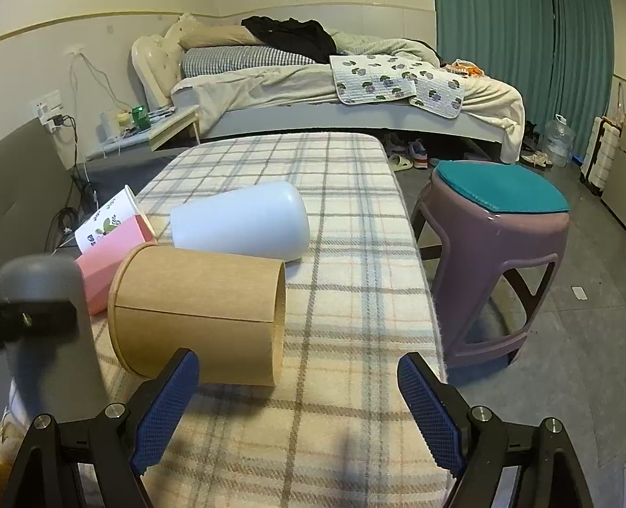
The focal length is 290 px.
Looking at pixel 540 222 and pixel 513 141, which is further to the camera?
pixel 513 141

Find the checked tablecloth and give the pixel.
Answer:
[337, 260]

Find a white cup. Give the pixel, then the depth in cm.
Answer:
(242, 228), 20.2 cm

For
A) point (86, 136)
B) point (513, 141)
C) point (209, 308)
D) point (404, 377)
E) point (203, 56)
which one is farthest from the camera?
point (203, 56)

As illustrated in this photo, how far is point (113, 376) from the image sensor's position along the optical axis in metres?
0.165

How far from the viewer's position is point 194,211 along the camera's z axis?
0.655 ft

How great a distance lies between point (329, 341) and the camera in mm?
188

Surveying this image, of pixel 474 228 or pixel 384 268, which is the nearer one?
pixel 384 268

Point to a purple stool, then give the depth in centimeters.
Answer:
(494, 260), 41.0 centimeters

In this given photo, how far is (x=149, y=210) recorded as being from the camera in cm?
34.9

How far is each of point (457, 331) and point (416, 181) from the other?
1076 millimetres

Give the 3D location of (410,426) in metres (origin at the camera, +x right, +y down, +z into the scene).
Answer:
(0.059, 0.099, 0.138)

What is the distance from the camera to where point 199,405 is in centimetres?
15.4

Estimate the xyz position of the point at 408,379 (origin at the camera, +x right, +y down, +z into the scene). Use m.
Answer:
(0.038, 0.048, 0.098)

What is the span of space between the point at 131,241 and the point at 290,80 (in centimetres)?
135.9

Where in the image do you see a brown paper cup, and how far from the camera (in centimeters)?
(200, 314), 12.2 centimeters

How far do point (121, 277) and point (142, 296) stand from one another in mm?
19

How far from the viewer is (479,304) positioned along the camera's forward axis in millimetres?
471

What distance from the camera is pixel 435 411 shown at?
0.243 feet

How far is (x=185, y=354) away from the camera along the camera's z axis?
9.9cm

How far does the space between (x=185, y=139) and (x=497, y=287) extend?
1.529 metres
